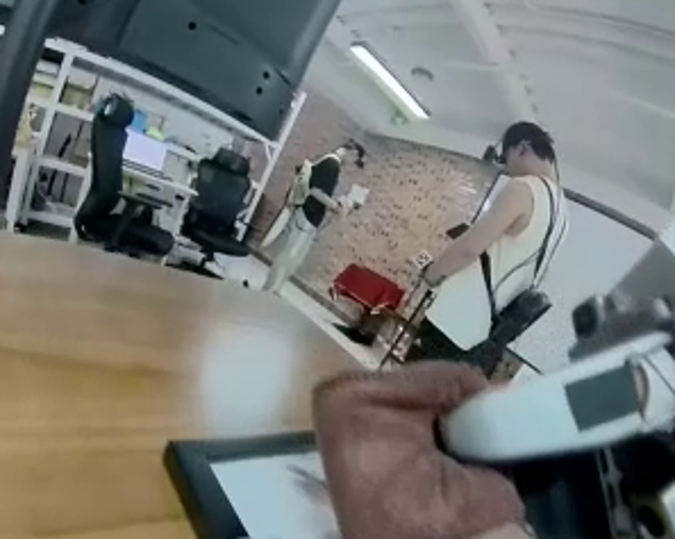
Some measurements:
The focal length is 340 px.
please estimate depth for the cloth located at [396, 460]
11.0 centimetres
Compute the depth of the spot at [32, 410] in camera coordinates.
11.2 centimetres
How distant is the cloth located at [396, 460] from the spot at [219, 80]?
60.1 centimetres
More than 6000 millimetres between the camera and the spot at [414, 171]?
nope
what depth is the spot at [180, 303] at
33.9 centimetres
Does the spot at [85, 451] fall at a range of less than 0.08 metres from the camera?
nope
